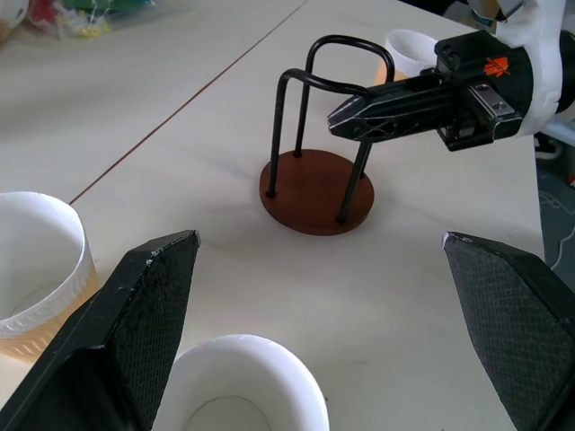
**Looking at this photo, what's the depth of the holder at (316,185), in millimeters?**
~318 millimetres.

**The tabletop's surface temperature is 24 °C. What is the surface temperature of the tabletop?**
The tabletop's surface temperature is 24 °C.

**Can you tell how far the spot at (508,347) is from the camera, in millimeters?**
~73 millimetres.

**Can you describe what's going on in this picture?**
A pale tabletop holds several white cups and a stand with a round brown base and bent black rods. A black and white robot gripper reaches in from the upper right toward the stand, while two dark textured fingers frame the view from the lower corners. A clear plastic bag with colorful things in it sits at the top left.

**the spot at (313,181) further than 460 millimetres from cam
Answer yes or no.**
No.

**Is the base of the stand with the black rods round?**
Yes, it's round.

**distance from camera to the spot at (556,93), in millimeters?**
~182 millimetres.

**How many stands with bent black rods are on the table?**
There is one stand with bent black rods.

